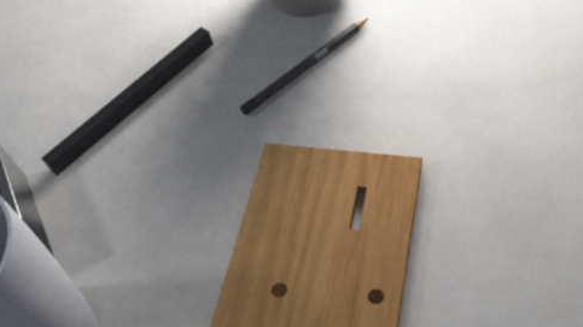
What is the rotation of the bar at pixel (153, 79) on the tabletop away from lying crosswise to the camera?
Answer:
47°
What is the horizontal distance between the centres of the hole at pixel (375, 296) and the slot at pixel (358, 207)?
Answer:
6.6cm
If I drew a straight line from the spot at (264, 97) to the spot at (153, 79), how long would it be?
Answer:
9.2cm
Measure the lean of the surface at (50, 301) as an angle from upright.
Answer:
2°
